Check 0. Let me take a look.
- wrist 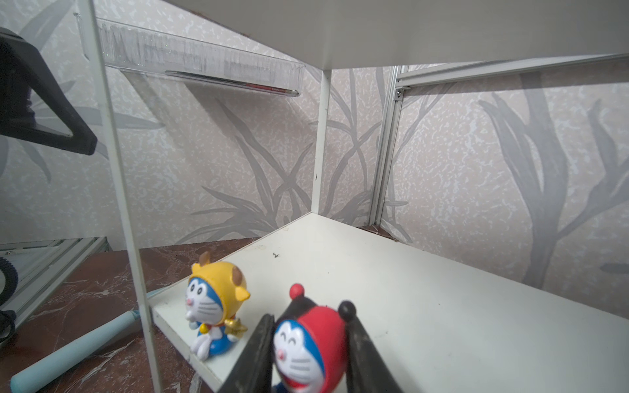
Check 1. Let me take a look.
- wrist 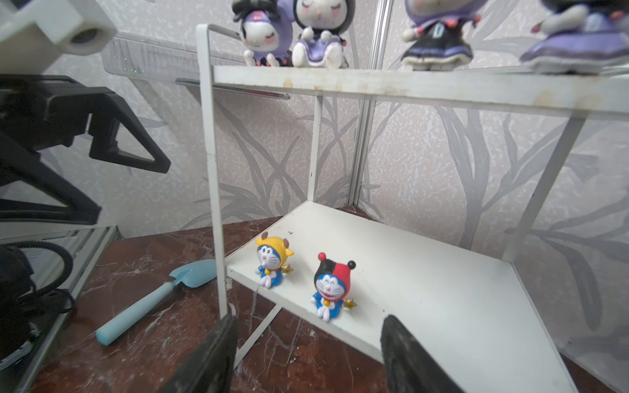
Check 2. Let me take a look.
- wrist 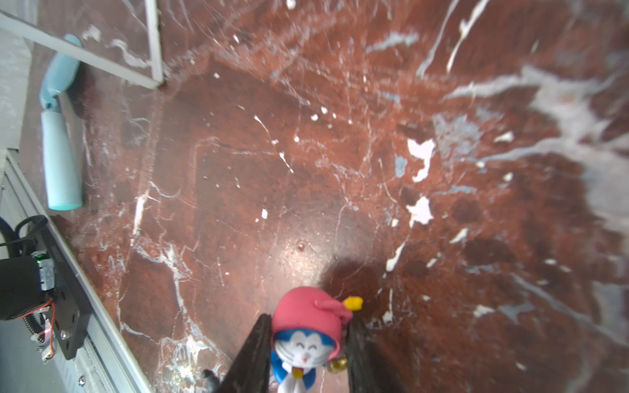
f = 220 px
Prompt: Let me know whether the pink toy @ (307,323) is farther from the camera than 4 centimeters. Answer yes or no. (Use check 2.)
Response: yes

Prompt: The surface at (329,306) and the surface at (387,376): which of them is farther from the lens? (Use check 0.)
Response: the surface at (329,306)

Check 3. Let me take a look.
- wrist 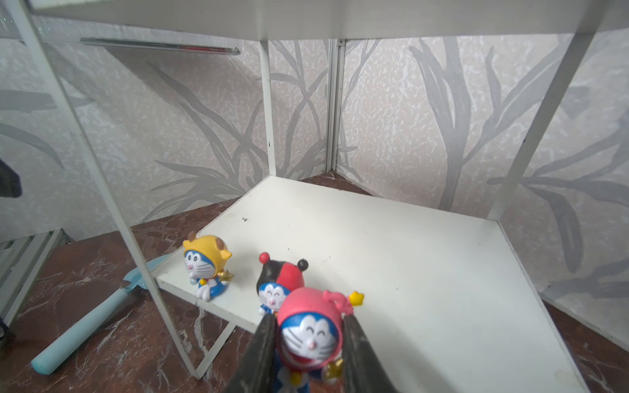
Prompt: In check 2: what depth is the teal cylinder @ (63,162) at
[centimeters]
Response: about 24.4 centimeters

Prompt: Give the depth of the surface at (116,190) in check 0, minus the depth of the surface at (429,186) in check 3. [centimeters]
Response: -40.0 centimeters

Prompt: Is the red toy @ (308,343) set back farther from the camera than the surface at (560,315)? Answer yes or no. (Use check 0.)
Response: no

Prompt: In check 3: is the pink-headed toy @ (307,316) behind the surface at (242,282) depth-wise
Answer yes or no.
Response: no

